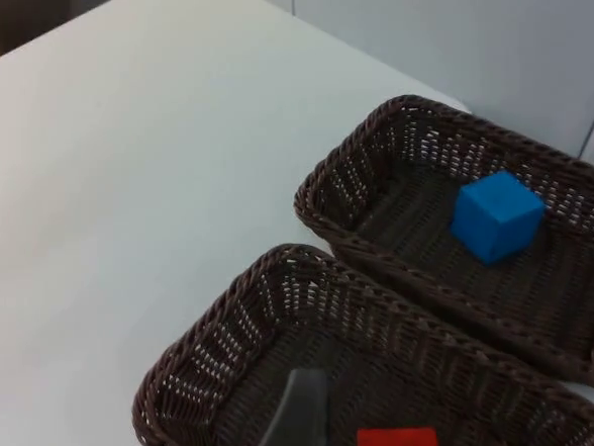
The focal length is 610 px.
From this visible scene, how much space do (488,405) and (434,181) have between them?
0.231 metres

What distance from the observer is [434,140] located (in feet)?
1.939

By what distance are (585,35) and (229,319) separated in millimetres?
392

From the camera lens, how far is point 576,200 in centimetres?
53.6

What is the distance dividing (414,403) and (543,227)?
8.27 inches

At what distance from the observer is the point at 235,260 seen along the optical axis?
1.845ft

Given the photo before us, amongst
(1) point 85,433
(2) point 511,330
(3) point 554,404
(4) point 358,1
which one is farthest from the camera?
(4) point 358,1

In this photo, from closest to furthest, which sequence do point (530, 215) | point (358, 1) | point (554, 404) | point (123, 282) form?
point (554, 404)
point (530, 215)
point (123, 282)
point (358, 1)

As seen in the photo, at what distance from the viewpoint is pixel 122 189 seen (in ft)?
2.047

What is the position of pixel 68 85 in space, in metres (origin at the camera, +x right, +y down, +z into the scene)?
(-0.270, -0.162, 0.734)

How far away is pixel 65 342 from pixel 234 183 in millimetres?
222

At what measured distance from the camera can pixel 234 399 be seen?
46.0 centimetres

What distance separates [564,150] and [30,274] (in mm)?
530

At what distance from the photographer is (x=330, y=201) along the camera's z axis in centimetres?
54.0

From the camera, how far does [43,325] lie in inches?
20.68

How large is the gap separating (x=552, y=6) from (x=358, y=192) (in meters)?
0.233

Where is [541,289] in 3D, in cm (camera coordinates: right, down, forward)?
(20.2, 5.5, 51.3)

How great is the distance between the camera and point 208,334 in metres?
0.446

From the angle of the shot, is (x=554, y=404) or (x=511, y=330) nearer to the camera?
(x=554, y=404)

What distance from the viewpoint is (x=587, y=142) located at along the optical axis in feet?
1.994

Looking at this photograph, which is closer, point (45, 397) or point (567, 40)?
point (45, 397)

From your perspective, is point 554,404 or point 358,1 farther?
point 358,1

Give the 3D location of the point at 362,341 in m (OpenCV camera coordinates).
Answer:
(0.051, 0.093, 0.483)
